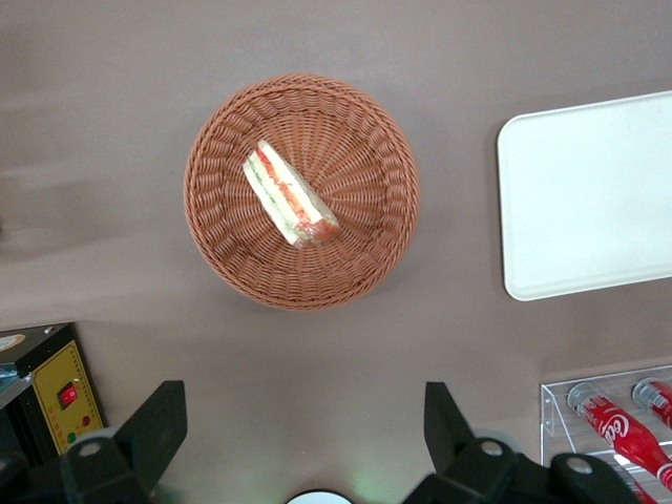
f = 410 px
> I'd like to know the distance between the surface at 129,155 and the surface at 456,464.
around 566 millimeters
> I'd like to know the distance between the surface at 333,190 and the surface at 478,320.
around 299 millimeters
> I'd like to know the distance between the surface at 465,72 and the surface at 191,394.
around 613 millimeters
